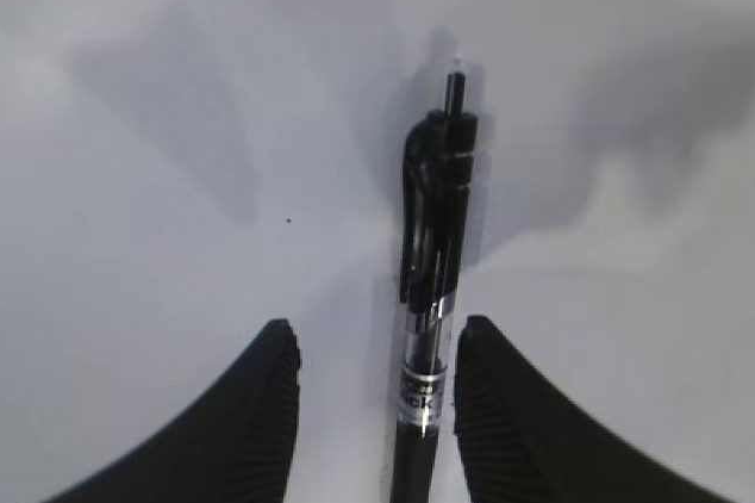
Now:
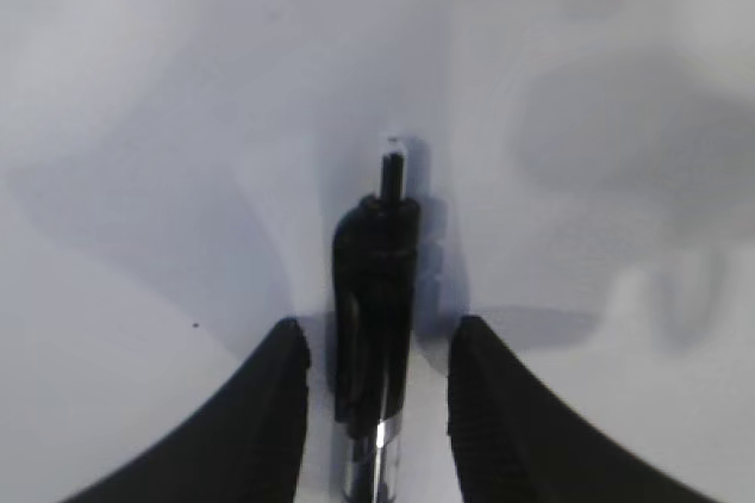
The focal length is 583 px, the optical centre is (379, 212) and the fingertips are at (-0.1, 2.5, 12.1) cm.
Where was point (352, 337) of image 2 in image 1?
[416, 228]
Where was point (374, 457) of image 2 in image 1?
[433, 327]
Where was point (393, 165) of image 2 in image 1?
[456, 82]
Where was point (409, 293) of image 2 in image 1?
[464, 193]
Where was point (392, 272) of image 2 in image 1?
[452, 171]
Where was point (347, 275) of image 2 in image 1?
[414, 175]
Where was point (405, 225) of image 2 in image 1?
[465, 133]
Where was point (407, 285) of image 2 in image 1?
[464, 186]
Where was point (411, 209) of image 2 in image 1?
[470, 120]
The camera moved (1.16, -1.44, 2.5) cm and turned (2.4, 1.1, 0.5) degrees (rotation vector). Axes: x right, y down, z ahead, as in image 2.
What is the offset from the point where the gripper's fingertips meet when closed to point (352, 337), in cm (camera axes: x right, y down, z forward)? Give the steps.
Same point in image 1: (416, 228)
Lens distortion: small
Without the rotation = (416, 228) rotated by (-2.4, -1.1, -0.5) degrees = (405, 252)
Shift in y = 252 - 337 = -85 px
Pixels from centre = 252 - 212 = 40 px
Depth = (focal length * move down - pixels from centre * move ahead) / shift = (583 * (-1.44) - 40 * 2.5) / (-85) = (-839.52 - 100) / (-85) = -939.52 / (-85) = 11.1 cm
Right of the camera = (x - centre x) * depth / focal length = (352 - 379) * 11.1 / 583 = -0.5 cm
Down from the camera = (y - centre y) * depth / focal length = (337 - 212) * 11.1 / 583 = 2.4 cm
From the fingertips = (right, down, depth) - fingertips = (-0.5, 2.4, 11.1) - (-0.1, 2.5, 12.1) = (-0.4, -0.1, -1.0) cm
Would closing now pinch that exact spot? yes
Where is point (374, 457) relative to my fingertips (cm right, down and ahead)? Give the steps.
Same point in image 1: (433, 327)
Lens distortion: small
Without the rotation = (433, 327) rotated by (-2.4, -1.1, -0.5) degrees = (423, 352)
Shift in y = 352 - 457 = -105 px
Pixels from centre = 352 - 212 = 140 px
Depth = (focal length * move down - pixels from centre * move ahead) / shift = (583 * (-1.44) - 140 * 2.5) / (-105) = (-839.52 - 350) / (-105) = -1189.52 / (-105) = 11.3 cm
Right of the camera = (x - centre x) * depth / focal length = (374 - 379) * 11.3 / 583 = -0.1 cm
Down from the camera = (y - centre y) * depth / focal length = (457 - 212) * 11.3 / 583 = 4.7 cm
From the fingertips = (right, down, depth) - fingertips = (-0.1, 4.7, 11.3) - (-0.1, 2.5, 12.1) = (0.0, 2.2, -0.8) cm
Would closing now pinch that exact spot? maybe
